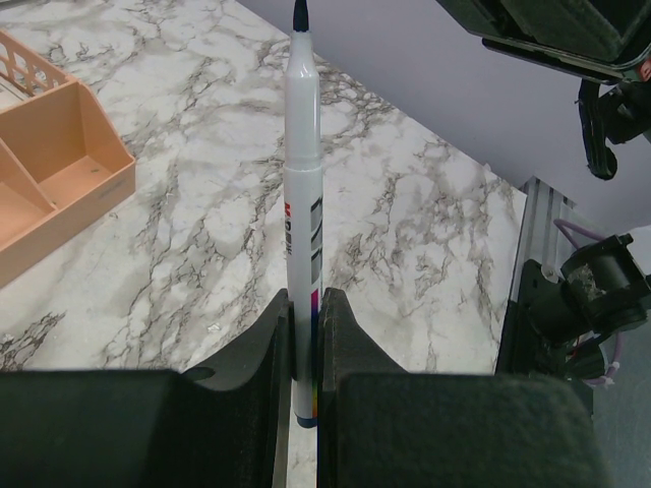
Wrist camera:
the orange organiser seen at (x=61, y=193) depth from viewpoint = 362 millimetres
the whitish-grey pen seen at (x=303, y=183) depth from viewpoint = 96 millimetres
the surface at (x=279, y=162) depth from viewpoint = 493 millimetres
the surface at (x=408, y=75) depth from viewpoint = 663 millimetres
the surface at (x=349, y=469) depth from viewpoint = 30 millimetres
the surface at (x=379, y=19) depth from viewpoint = 625 millimetres
